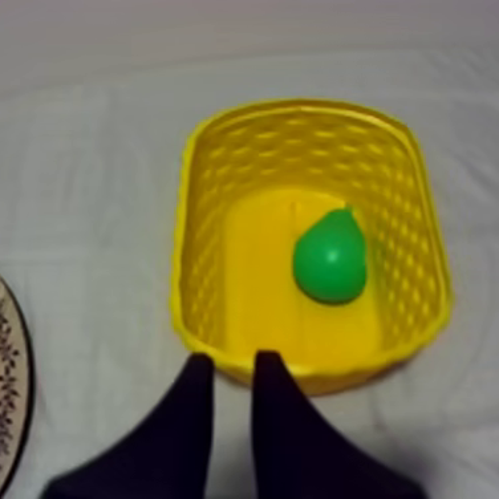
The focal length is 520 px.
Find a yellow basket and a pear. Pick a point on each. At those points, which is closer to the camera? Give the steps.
Yellow basket: pixel (288, 158), depth ≈ 44.4 cm
Pear: pixel (328, 250), depth ≈ 39.3 cm
Compare the depths: 39.3 < 44.4
Closer: pear
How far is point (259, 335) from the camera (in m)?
0.410
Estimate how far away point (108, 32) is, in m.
0.532
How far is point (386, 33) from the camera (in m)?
0.566
